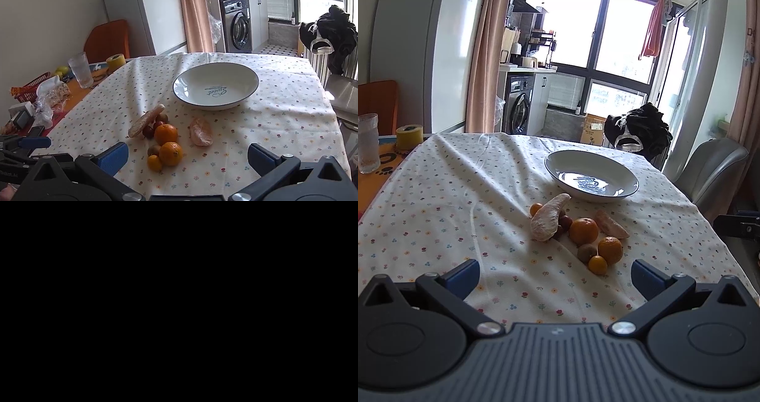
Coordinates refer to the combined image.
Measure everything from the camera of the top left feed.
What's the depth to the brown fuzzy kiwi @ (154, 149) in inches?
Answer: 12.2 inches
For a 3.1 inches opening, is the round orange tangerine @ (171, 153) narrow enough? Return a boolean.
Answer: True
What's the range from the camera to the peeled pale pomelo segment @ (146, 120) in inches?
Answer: 14.1 inches
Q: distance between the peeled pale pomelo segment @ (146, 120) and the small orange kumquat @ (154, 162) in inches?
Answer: 3.8 inches
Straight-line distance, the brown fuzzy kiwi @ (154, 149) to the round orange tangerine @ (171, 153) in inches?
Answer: 1.5 inches
